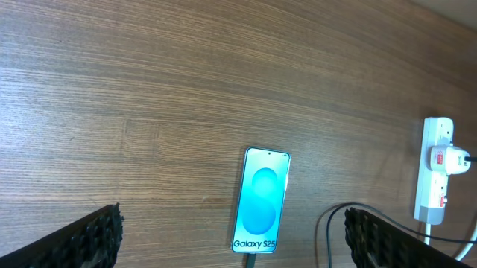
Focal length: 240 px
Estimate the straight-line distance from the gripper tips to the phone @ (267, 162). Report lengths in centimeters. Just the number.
25.1
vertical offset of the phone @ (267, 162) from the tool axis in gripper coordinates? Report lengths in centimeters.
11.4 down
